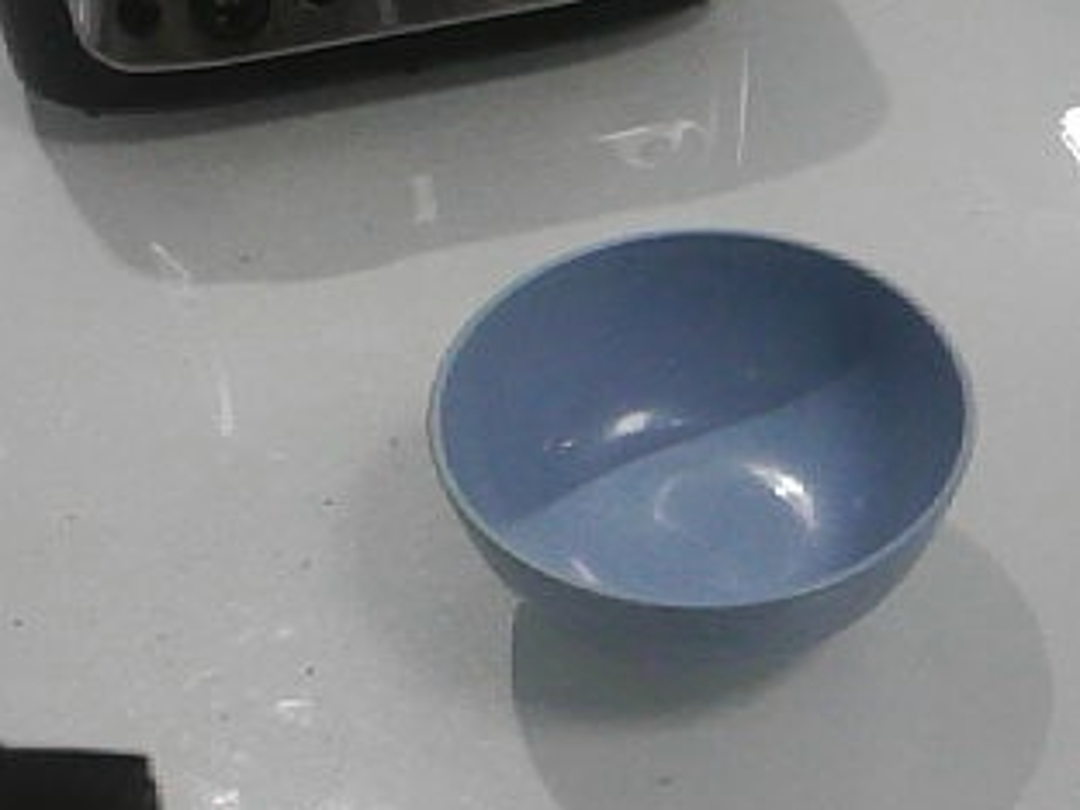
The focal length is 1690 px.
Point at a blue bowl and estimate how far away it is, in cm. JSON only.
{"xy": [704, 434], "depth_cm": 47.9}
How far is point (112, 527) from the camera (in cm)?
47.5
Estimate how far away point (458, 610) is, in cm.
45.1
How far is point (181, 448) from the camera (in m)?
0.496
